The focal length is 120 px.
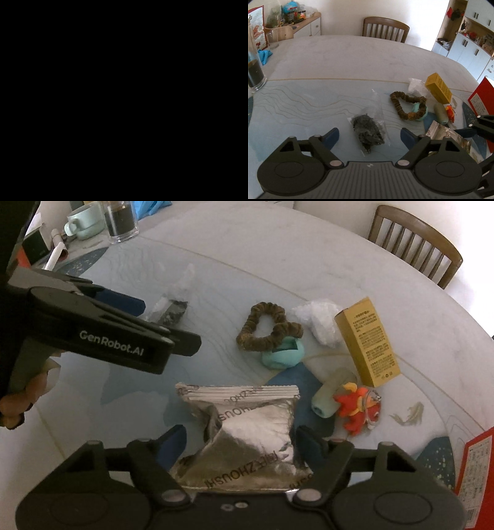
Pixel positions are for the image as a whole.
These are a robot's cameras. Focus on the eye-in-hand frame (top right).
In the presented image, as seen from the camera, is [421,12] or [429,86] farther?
[421,12]

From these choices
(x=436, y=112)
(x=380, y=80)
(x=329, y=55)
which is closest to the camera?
(x=436, y=112)

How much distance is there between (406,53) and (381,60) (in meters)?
0.142

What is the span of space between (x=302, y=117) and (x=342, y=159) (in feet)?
0.316

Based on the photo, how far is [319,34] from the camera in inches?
33.22

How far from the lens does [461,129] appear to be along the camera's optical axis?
14.7 cm

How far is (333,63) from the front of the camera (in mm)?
277

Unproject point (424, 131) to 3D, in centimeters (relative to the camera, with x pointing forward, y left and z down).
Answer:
(18.7, -9.7, 5.4)

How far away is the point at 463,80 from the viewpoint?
37.6 centimetres

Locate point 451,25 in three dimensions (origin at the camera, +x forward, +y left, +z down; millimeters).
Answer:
(1865, -2092, -1976)

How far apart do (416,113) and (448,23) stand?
128.60 inches

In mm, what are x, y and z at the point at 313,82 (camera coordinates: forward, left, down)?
(222, 121, -42)

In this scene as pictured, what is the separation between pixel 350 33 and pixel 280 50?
32.48 inches

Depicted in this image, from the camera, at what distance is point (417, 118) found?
0.592 ft

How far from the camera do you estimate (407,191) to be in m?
0.036

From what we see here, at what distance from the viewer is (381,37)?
102.0 cm

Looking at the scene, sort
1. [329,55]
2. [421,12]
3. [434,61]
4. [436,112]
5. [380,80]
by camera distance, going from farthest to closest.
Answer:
[421,12] → [434,61] → [329,55] → [380,80] → [436,112]

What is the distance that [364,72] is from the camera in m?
0.270

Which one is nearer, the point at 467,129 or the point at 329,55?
the point at 467,129

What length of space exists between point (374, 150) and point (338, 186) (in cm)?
12.1

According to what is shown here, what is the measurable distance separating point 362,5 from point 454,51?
2.173m

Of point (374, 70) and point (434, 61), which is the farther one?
point (434, 61)

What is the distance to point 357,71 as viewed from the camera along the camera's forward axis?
0.267m
